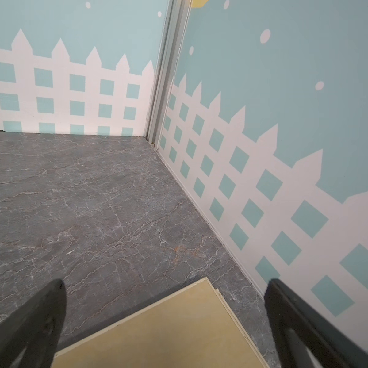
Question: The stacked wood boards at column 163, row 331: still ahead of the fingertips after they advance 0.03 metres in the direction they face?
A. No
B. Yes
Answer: B. Yes

